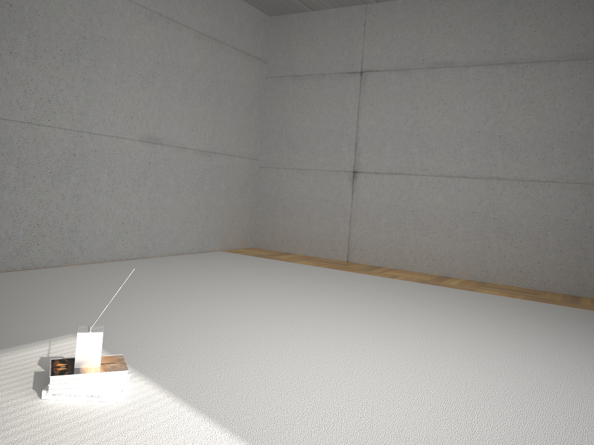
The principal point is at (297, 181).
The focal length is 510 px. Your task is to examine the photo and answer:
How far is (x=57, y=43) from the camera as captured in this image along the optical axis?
169 inches

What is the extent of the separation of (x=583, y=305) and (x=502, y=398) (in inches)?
111

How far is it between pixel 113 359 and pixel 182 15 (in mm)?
4352

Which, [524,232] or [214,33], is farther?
[214,33]

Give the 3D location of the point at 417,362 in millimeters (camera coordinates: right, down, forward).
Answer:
(602, 901, 2551)

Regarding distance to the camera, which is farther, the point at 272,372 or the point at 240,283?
the point at 240,283

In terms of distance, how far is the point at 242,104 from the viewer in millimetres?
6535

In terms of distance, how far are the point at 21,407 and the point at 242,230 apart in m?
4.95

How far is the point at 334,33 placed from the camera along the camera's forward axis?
645 cm

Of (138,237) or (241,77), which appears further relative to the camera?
(241,77)

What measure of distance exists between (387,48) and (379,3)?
1.88 ft

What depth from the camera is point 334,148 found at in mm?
6365

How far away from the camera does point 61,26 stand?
4.32m

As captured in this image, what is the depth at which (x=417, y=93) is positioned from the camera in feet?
19.2

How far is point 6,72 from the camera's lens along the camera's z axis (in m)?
3.94

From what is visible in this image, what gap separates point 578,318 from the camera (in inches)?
154

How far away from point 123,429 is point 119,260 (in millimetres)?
3539

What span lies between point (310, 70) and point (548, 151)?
9.78 feet

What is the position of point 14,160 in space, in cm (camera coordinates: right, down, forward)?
(-222, -17, 403)

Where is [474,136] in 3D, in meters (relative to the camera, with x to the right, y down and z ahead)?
(1.91, -0.49, 5.52)

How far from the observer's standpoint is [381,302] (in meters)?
3.95

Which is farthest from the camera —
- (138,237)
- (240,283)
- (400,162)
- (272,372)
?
(400,162)

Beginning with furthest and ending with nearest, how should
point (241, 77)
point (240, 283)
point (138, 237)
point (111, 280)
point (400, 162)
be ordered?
1. point (241, 77)
2. point (400, 162)
3. point (138, 237)
4. point (240, 283)
5. point (111, 280)
